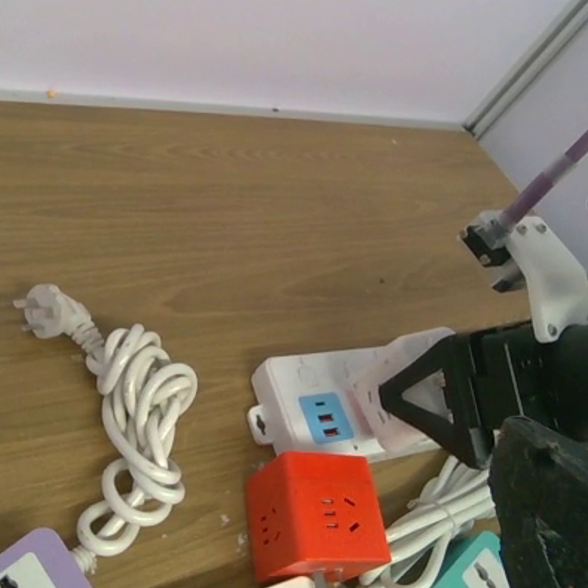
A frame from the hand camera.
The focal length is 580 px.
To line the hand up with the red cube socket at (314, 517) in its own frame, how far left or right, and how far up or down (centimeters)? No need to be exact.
5 centimeters right, then 19 centimeters down.
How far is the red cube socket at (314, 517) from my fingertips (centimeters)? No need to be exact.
Approximately 25 centimeters.
